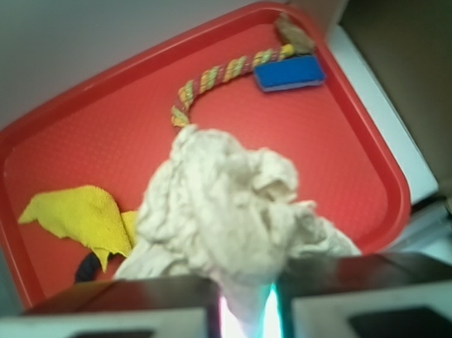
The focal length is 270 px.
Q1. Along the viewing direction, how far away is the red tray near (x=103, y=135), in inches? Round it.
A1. roughly 12in

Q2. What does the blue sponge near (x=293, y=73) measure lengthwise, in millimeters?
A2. roughly 70mm

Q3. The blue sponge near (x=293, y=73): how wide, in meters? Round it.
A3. roughly 0.03m

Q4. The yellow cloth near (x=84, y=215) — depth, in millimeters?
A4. roughly 264mm

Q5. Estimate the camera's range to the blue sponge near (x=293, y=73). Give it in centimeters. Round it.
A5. roughly 29cm

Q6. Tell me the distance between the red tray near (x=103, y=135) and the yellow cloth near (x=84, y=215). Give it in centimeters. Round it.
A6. roughly 9cm

